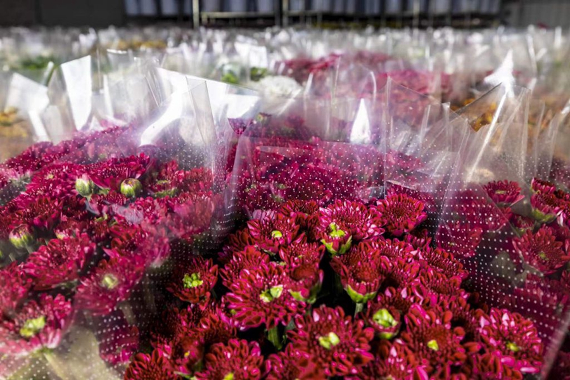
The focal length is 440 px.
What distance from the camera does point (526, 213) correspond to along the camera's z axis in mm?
575

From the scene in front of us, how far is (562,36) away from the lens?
231 cm

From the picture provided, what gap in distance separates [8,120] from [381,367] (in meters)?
1.13

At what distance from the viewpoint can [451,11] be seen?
5770 millimetres

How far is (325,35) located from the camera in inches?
104

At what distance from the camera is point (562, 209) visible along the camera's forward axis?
1.89 ft

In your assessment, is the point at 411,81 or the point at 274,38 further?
the point at 274,38

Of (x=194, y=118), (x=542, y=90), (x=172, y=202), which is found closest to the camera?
(x=172, y=202)

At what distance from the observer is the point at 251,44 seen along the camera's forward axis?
2.08 meters

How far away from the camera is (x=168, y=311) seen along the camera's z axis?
1.61ft

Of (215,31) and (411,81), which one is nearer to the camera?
(411,81)

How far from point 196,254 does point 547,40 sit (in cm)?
237

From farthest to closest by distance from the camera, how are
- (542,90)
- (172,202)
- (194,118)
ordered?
(542,90) → (194,118) → (172,202)

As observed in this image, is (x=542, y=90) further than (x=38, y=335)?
Yes

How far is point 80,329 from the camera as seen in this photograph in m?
0.43

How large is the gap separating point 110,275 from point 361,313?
10.0 inches

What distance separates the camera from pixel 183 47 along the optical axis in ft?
6.38

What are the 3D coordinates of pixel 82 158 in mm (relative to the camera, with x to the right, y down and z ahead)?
(-338, -53, 729)

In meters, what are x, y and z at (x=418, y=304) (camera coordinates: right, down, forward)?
(0.13, 0.11, 0.43)

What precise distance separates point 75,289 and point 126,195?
16 cm

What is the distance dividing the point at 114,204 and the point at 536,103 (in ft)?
3.32

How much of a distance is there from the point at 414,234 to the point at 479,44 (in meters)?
2.05

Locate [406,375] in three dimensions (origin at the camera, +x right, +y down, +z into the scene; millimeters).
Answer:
(105, 162, 381)
